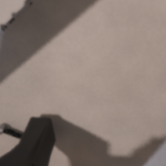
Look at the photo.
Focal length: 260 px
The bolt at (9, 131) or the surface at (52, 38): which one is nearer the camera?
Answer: surface at (52, 38)
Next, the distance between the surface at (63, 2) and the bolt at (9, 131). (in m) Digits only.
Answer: 0.066
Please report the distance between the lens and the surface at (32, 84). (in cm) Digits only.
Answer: 11.3
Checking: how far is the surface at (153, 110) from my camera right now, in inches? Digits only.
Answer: 4.2
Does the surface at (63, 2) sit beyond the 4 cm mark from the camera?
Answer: Yep.
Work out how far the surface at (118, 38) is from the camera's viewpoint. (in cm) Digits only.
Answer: 9.4
